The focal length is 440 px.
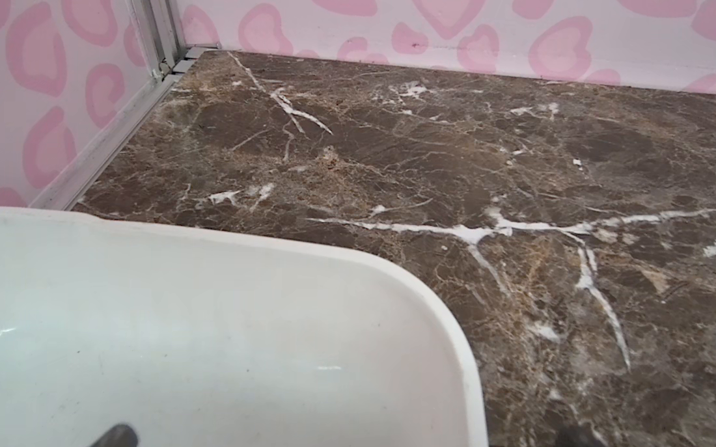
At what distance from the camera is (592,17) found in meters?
0.399

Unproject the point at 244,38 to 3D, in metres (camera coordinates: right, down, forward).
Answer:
(-0.124, -0.188, 0.461)

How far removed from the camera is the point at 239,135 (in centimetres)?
33.7

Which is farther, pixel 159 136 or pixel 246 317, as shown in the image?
pixel 159 136

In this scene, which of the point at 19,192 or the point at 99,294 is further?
the point at 19,192

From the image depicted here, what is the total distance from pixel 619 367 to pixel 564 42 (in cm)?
31.2

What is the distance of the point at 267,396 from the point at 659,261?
0.761 feet

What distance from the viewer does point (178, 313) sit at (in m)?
0.210

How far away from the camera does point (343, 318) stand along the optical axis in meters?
0.194

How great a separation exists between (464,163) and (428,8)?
182 millimetres

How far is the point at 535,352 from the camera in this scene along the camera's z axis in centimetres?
22.3

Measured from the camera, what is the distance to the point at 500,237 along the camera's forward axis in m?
0.273

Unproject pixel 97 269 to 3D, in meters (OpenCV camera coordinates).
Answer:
(-0.119, 0.019, 0.198)

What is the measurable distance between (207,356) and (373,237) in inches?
4.46

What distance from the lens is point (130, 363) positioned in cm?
21.4

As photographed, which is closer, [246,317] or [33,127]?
[246,317]

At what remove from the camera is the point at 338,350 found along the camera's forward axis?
206 mm

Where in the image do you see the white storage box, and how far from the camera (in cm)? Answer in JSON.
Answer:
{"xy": [471, 397], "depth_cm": 13.9}
